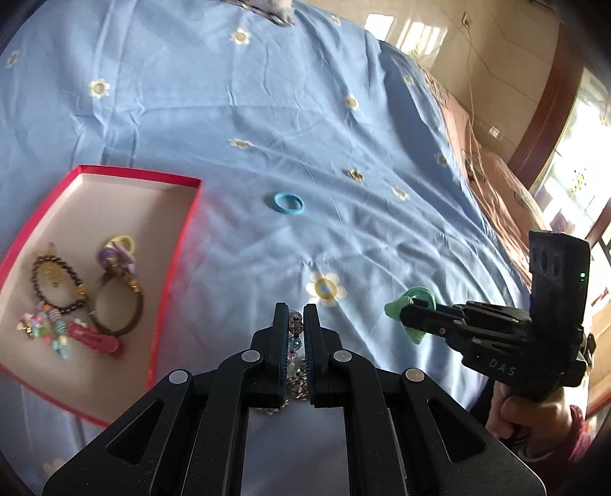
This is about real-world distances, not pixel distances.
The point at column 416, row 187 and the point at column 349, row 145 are 213 mm apart.
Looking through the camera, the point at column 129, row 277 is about 169 mm away.
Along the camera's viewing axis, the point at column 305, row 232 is 295 mm out.
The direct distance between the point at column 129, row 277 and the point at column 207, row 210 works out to 137 mm.
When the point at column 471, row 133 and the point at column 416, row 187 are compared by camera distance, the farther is the point at column 471, row 133.
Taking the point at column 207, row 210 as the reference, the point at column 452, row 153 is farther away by 320 mm.
